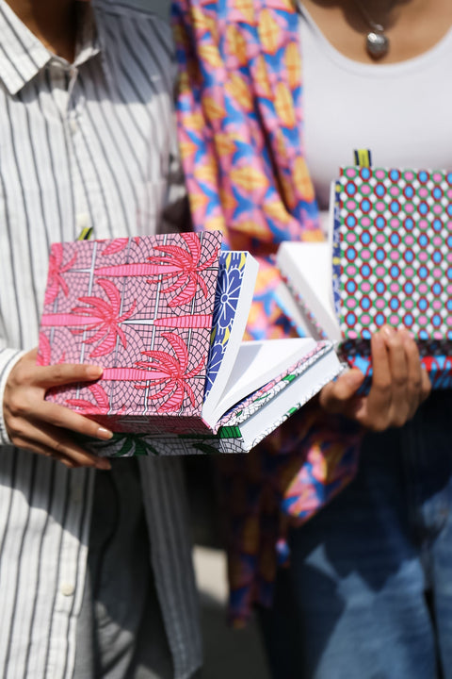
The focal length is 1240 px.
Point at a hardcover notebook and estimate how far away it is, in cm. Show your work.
Position in the image: (171, 342)
Edge pixels: (50, 283), (298, 405)
Span in pixels = √((298 - 50)² + (405 - 283)²) = 276 px
Real span ≈ 22.0 cm
Distance from the camera = focal length × real span / span in pixels = 1240 × 22.0 / 276 = 98.8 cm
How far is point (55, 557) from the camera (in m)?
1.108
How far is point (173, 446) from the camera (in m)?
1.012
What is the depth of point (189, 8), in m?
1.225
